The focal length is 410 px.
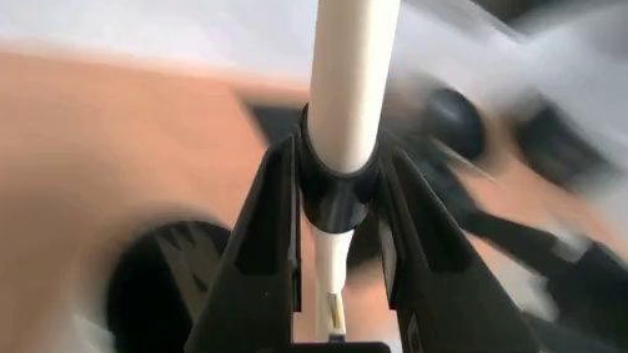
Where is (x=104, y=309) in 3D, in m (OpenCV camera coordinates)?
(-0.133, 0.085, 0.257)

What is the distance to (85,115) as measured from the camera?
0.584 metres

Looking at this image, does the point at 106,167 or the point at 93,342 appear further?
the point at 106,167

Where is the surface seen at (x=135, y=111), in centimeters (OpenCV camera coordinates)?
(-28.3, -10.4, 64.0)

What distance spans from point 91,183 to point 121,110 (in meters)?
0.155

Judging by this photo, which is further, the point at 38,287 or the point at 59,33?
the point at 59,33

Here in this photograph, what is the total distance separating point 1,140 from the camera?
483mm

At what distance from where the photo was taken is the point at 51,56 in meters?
0.600

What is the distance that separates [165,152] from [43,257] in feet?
0.791

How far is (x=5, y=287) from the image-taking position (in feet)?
1.316

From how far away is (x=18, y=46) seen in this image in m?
0.578

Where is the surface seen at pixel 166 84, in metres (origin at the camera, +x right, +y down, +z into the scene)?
(-0.255, -0.161, 0.699)

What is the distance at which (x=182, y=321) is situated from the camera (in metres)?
0.287

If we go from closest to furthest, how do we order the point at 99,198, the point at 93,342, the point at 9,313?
the point at 93,342, the point at 9,313, the point at 99,198

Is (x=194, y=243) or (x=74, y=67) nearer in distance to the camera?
(x=194, y=243)

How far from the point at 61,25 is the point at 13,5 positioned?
6.6 cm

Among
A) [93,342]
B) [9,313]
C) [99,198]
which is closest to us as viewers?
[93,342]

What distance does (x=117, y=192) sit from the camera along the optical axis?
0.549 meters

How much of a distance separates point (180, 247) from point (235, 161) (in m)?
0.325

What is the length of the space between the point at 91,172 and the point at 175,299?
32.6cm

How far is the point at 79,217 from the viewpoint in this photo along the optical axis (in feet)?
1.616

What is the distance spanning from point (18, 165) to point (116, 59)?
27.8 cm

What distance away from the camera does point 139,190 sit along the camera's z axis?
57.3cm
